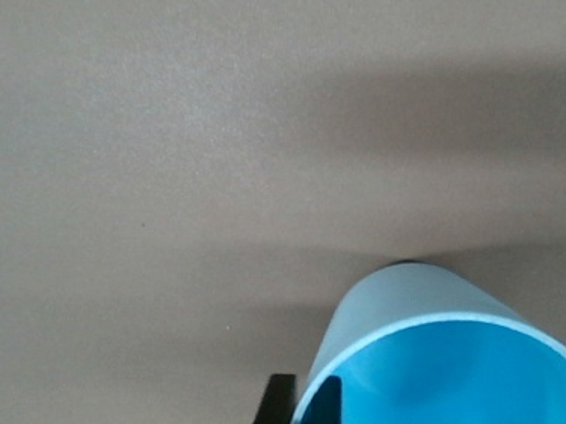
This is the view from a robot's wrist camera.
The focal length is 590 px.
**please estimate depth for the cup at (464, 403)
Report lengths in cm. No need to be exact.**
About 20 cm from the camera.

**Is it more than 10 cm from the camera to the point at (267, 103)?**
Yes

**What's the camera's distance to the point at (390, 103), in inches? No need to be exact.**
I'd estimate 8 in.

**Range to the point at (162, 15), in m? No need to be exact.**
0.20 m from the camera.

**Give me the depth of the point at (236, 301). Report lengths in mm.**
217 mm, roughly.

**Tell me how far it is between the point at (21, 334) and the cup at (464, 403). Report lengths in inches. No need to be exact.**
Just about 7 in.

